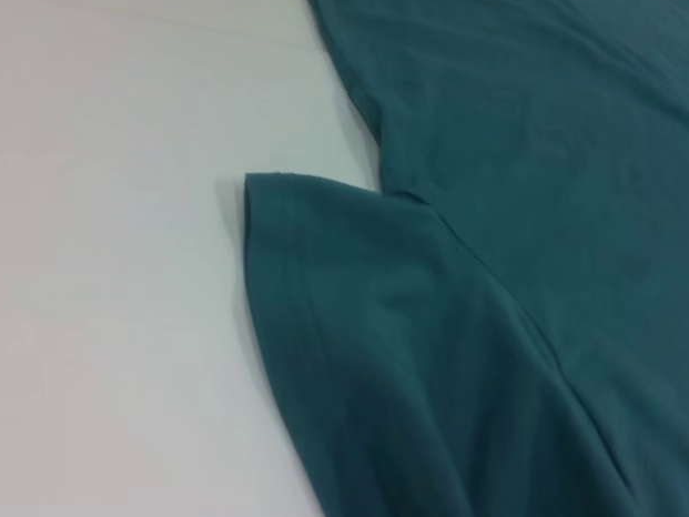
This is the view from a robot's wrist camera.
How far is the point at [68, 484] from where the picture was taken? (Unit: centimeters) Roughly is fine. Answer: About 18 cm.
Give an estimate of the distance between the point at [559, 493] and the point at [98, 269]. (Unit: centimeters) Roughly is fine. Answer: About 18 cm.
what's the real distance the point at [135, 396] to the point at [480, 416]
(Unit: centimeters) Roughly is fine. Answer: About 12 cm.
Guess how far the point at [26, 61] is from the lens. (Unit: centimeters) Roughly is fine. Answer: About 29 cm.
Given the point at [135, 396] and the point at [306, 159], return the one closer to the camera. Answer: The point at [135, 396].
